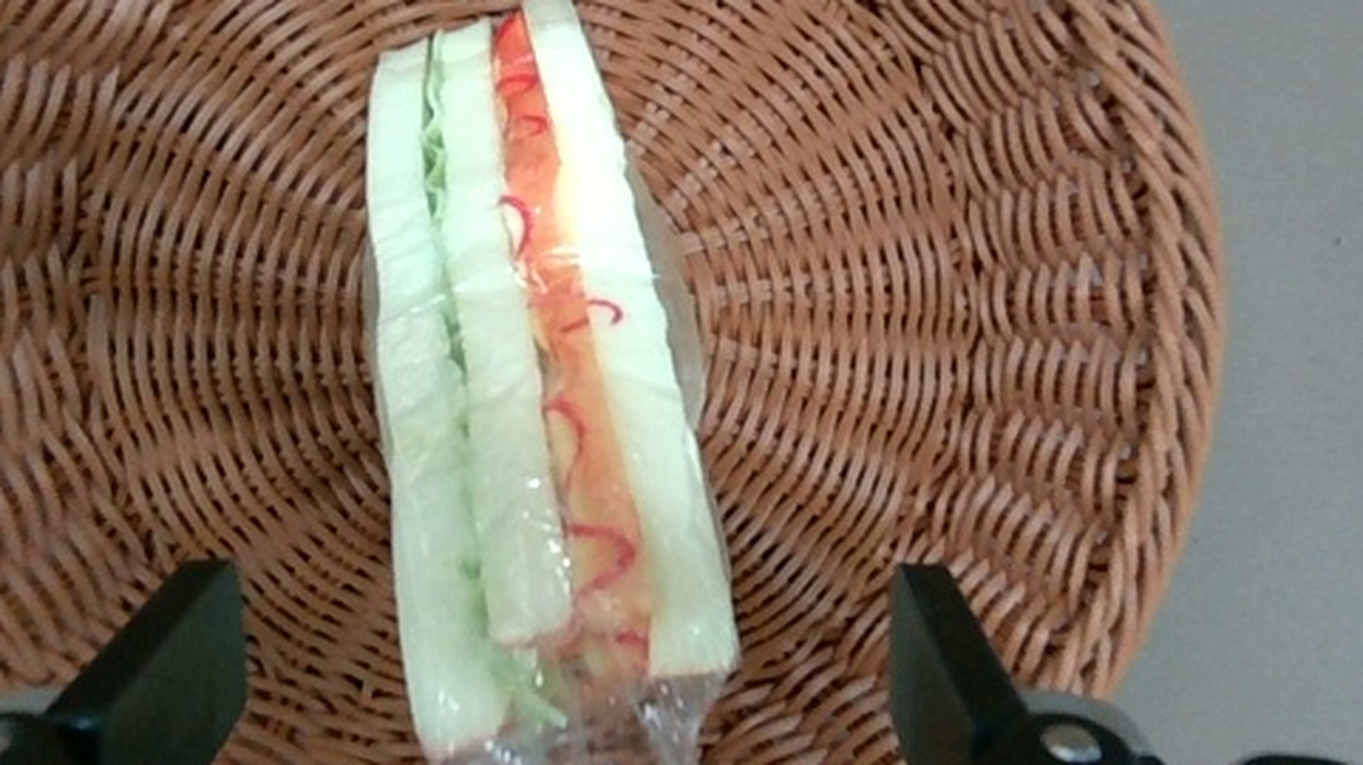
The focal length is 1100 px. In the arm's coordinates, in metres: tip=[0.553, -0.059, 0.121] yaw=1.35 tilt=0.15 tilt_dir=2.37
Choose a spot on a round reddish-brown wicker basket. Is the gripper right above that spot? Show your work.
Round reddish-brown wicker basket: at (83, 103)
Where the gripper would land: (575, 581)
Gap right in the image ≈ -0.110 m
Gap up in the image ≈ 0.080 m
Image right, in the arm's axes = (cos(yaw), sin(yaw)) = (cos(1.35), sin(1.35)) = (0.219, 0.976)
Image up, in the arm's axes = (-sin(yaw), cos(yaw)) = (-0.976, 0.219)
Move = gap right · image right + gap up · image up = -0.110 · (0.219, 0.976) + 0.080 · (-0.976, 0.219) = (-0.102, -0.090) m
Target = tip + move = (0.553, -0.059) + (-0.102, -0.090) = (0.451, -0.149) m
Length of the move = √((-0.102)² + (-0.090)²) = 0.136 m
Lined up (within 0.02 m)? 0.136 ≥ 0.02, so no
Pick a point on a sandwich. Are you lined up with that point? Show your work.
Sandwich: at (542, 400)
Where the gripper would land: (575, 581)
Gap right in the image ≈ -0.004 m
Gap up in the image ≈ 0.025 m
Image right, in the arm's axes = (cos(yaw), sin(yaw)) = (cos(1.35), sin(1.35)) = (0.219, 0.976)
Image up, in the arm's axes = (-sin(yaw), cos(yaw)) = (-0.976, 0.219)
Move = gap right · image right + gap up · image up = -0.004 · (0.219, 0.976) + 0.025 · (-0.976, 0.219) = (-0.025, 0.002) m
Target = tip + move = (0.553, -0.059) + (-0.025, 0.002) = (0.528, -0.057) m
Length of the move = √((-0.025)² + 0.002²) = 0.025 m
Lined up (within 0.02 m)? 0.025 ≥ 0.02, so no
